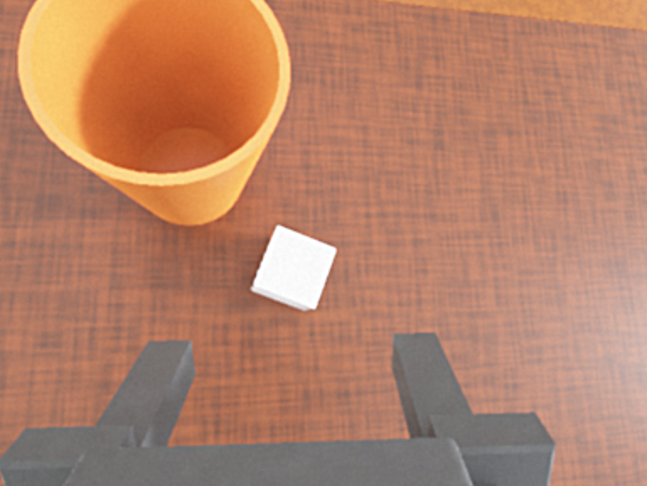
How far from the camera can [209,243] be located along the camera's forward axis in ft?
0.74

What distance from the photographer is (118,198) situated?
22.1 cm

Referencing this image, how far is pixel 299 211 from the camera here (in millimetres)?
237

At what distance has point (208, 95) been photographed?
0.20m

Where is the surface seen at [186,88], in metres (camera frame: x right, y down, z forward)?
(-0.059, -0.066, 0.199)

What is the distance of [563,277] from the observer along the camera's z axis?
0.26m

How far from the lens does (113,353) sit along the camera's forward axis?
0.21 meters

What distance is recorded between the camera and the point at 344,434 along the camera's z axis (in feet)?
0.73

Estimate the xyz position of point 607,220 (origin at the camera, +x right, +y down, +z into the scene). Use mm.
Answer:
(164, -14, 272)

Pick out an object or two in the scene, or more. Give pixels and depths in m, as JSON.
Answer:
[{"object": "cube", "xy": [294, 269], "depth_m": 0.204}, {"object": "cup", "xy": [157, 76], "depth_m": 0.188}]

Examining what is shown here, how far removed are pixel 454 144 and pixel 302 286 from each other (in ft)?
0.41

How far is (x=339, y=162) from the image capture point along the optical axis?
0.25 meters
